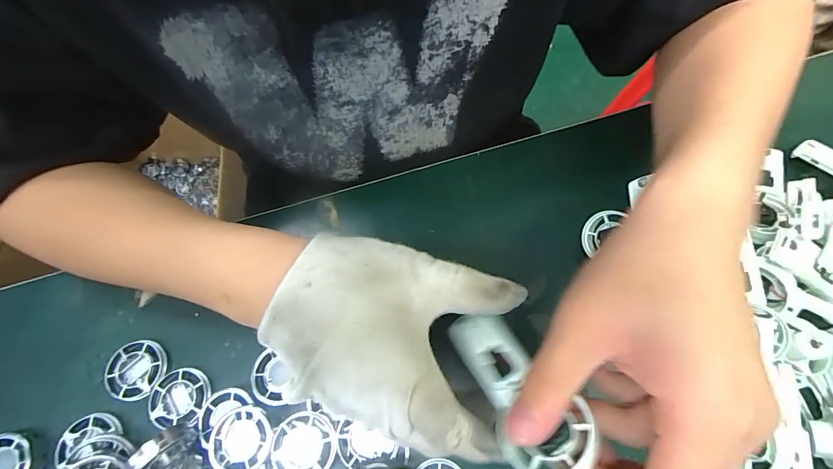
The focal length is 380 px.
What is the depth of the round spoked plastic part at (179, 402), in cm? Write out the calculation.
Endpoints: (149, 396), (210, 396)
Physical span ≈ 4.2 cm
Apparent span = 210 − 149 = 61 px
Distance = focal length × physical span ÷ apparent span = 380 × 4.2 ÷ 61 = 26.2 cm
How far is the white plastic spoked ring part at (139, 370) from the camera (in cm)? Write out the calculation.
Endpoints: (104, 370), (166, 370)
Physical span ≈ 4.4 cm
Apparent span = 166 − 104 = 62 px
Distance = focal length × physical span ÷ apparent span = 380 × 4.4 ÷ 62 = 27.0 cm
